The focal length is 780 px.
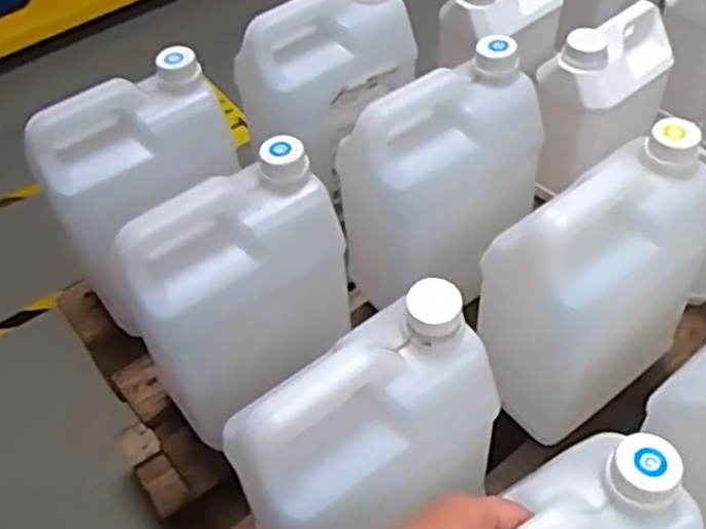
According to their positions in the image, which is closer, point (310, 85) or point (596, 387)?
point (596, 387)

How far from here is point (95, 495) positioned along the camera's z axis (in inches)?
62.64

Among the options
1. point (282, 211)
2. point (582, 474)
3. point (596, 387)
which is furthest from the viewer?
point (596, 387)

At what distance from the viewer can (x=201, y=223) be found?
67.3cm

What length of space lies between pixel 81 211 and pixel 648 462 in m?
0.58

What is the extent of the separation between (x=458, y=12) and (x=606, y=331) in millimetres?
492

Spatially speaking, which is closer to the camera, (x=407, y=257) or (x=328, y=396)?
(x=328, y=396)

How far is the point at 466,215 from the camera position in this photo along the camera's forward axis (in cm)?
81.9

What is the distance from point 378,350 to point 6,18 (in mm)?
2434

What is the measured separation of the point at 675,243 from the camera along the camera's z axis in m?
0.67

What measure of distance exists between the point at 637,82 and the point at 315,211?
423mm

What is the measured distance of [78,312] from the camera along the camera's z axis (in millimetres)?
977

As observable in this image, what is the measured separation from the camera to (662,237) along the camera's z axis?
26.15 inches

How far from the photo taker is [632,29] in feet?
2.99

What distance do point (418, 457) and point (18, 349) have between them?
147.7 cm

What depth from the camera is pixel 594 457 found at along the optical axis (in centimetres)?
53.2

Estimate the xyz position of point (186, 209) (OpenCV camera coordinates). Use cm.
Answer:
(-14.0, -4.6, 65.0)

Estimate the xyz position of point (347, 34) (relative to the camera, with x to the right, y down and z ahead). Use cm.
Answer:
(-0.6, -26.0, 88.2)

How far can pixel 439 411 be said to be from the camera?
0.57m

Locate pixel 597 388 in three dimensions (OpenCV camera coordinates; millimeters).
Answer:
(238, 121, 765)

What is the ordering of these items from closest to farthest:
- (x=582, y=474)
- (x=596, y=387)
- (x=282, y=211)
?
(x=582, y=474), (x=282, y=211), (x=596, y=387)

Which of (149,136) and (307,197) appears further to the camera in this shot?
(149,136)

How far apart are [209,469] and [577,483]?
0.42 metres
